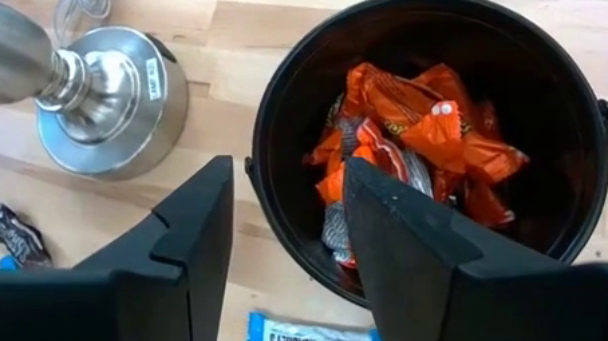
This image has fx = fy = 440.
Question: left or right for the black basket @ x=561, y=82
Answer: right

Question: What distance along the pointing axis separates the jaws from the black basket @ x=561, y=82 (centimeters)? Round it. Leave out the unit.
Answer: 8

